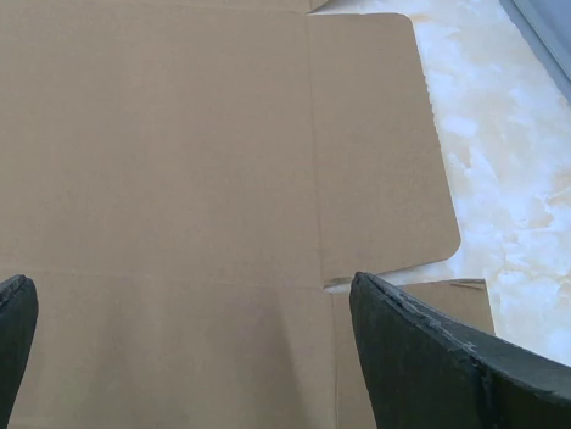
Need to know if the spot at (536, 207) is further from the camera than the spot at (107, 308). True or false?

true

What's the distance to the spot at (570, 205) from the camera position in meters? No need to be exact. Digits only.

0.27

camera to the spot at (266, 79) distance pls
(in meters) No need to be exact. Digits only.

0.29

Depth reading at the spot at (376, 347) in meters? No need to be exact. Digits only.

0.13

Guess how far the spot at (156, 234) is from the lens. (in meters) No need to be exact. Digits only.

0.23

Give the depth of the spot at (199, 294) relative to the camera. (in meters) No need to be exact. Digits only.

0.22

